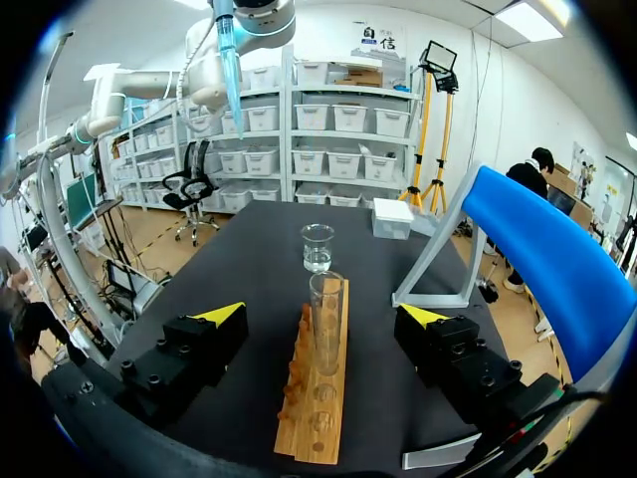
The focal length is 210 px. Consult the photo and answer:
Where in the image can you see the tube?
(327, 330)

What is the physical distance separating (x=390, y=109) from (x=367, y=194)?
0.964 metres

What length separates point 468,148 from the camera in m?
1.856

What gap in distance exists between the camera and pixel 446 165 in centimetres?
201.9

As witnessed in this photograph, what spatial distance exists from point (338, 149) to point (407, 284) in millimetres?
1828

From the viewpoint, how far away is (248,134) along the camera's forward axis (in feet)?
5.724

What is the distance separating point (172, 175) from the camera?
170.5 centimetres

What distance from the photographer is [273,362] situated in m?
0.253

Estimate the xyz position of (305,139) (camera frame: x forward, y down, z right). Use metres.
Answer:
(2.065, -0.979, -0.187)

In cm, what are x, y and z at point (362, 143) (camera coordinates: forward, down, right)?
(200.3, -91.3, 41.2)

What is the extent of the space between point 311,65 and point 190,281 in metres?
1.819

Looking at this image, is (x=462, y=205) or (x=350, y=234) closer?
(x=462, y=205)

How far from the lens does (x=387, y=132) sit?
1587 millimetres

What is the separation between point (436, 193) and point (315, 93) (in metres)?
1.584

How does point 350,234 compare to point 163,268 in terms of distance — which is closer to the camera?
point 350,234

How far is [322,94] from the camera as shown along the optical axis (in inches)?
72.47

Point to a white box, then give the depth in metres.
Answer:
(393, 218), 0.525 metres

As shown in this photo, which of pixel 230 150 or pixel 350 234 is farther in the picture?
pixel 230 150

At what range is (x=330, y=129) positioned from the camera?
1.740 m
